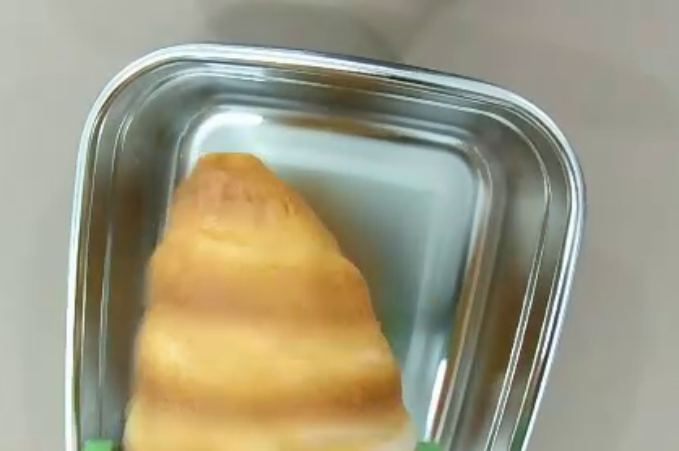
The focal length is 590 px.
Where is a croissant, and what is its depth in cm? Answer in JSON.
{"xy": [268, 420], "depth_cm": 10.9}
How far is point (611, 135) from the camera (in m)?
0.172
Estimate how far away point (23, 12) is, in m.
0.187
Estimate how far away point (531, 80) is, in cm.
17.2
